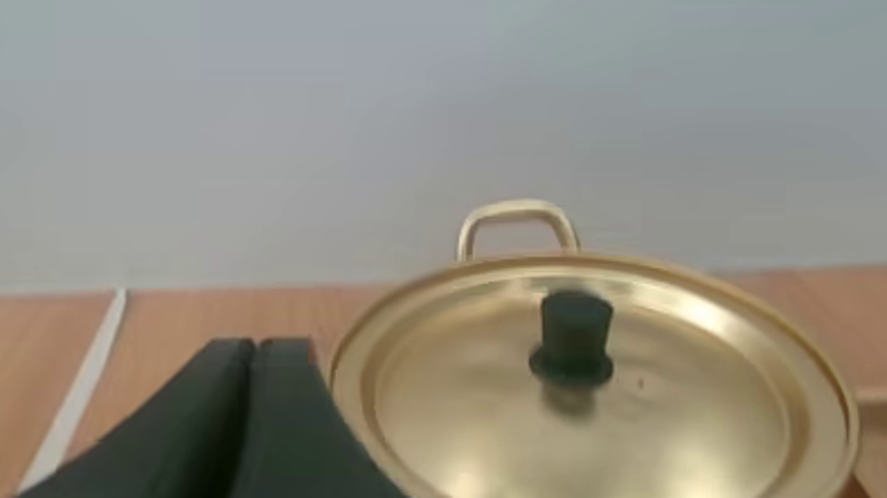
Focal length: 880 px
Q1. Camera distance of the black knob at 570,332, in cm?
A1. Its depth is about 28.5 cm.

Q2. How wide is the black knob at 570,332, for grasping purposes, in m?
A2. roughly 0.021 m

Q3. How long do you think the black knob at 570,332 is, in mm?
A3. Looks like 31 mm.

